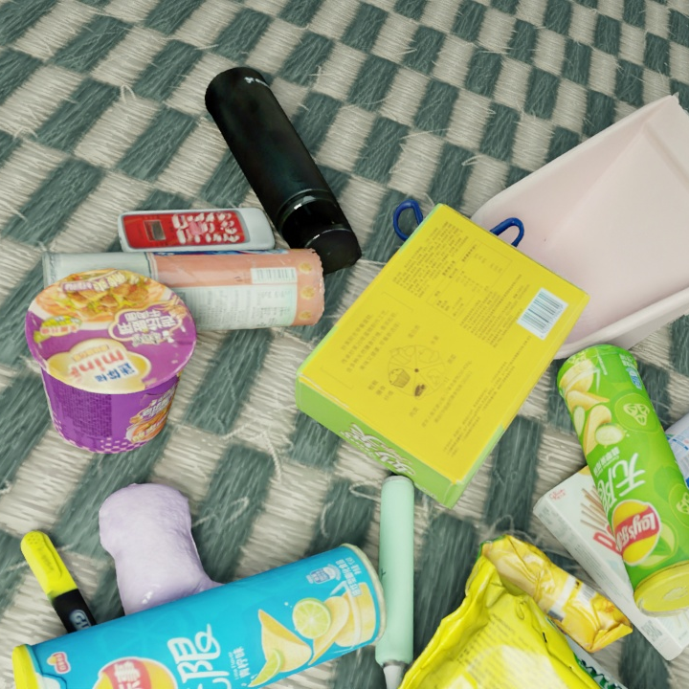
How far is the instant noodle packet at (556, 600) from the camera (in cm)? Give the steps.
Edge pixels: (494, 539), (616, 640)
Real size across the view ≈ 11.0 cm
Size in the image = √((616 - 494)² + (640 - 539)²) = 158 px
Focal length ≈ 880 px
Distance = focal length · real size / size in the image = 880 · 11.0 / 158 = 61.3 cm
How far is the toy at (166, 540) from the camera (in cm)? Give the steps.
Edge pixels: (133, 483), (172, 601)
Real size across the view ≈ 8.3 cm
Size in the image = √((172 - 133)² + (601 - 483)²) = 124 px
Distance = focal length · real size / size in the image = 880 · 8.3 / 124 = 58.9 cm
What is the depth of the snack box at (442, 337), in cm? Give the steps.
Edge pixels: (508, 240), (365, 454)
Real size across the view ≈ 21.2 cm
Size in the image = √((508 - 365)² + (454 - 240)²) = 257 px
Distance = focal length · real size / size in the image = 880 · 21.2 / 257 = 72.6 cm
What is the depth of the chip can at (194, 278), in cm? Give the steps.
Edge pixels: (43, 285), (324, 281)
Real size across the view ≈ 23.0 cm
Size in the image = √((324 - 43)² + (285 - 281)²) = 281 px
Distance = focal length · real size / size in the image = 880 · 23.0 / 281 = 72.0 cm
